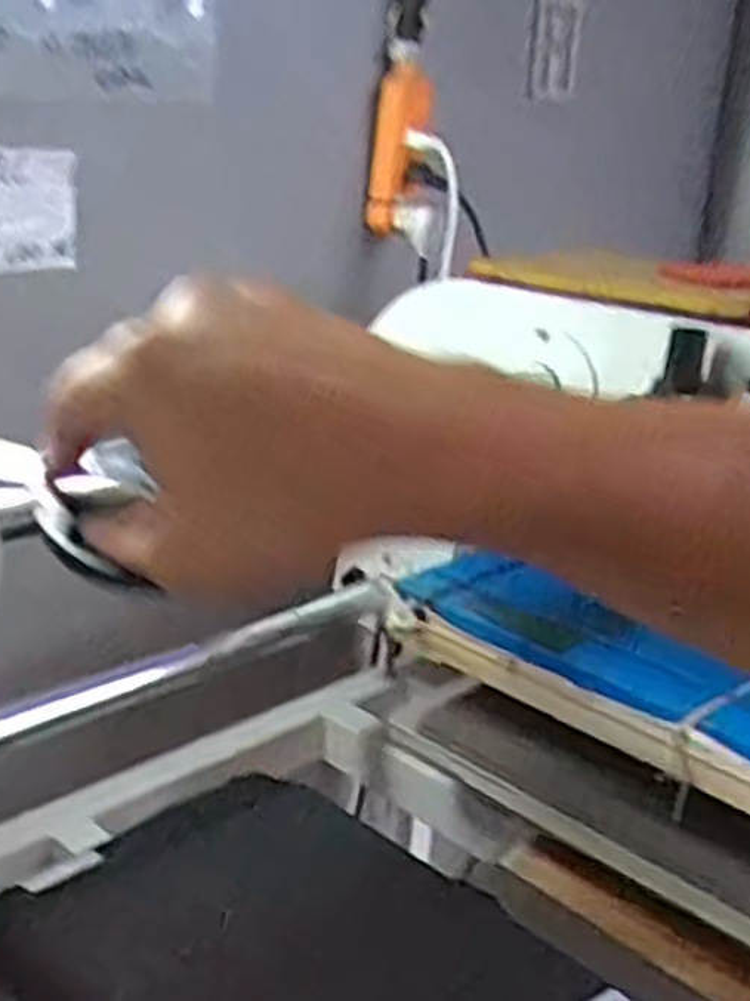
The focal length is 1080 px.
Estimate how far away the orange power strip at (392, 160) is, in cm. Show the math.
Edges: (410, 61), (387, 235)
True span ~ 19.2 cm
Span in the image = sqrt((410 - 387)**2 + (235 - 61)**2) = 176 px
Distance from the camera = focal length * true span / span in the image = 1080 * 19.2 / 176 = 117.8 cm
